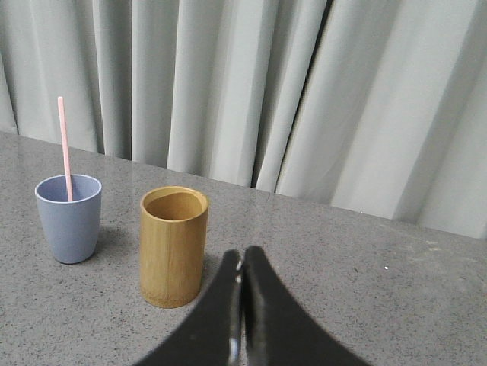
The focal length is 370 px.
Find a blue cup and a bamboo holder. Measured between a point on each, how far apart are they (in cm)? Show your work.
Blue cup: pixel (70, 223), depth ≈ 47.1 cm
Bamboo holder: pixel (173, 211), depth ≈ 48.4 cm
Gap in the image plane ≈ 12.6 cm
Depth gap = 48.4 - 47.1 = 1.3 cm
Straight-line distance = √(gap in the image plane² + depth gap²) = √(12.6² + 1.3²) = 12.7 cm
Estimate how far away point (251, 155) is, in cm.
76.0
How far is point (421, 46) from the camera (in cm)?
61.7
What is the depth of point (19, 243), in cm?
53.7
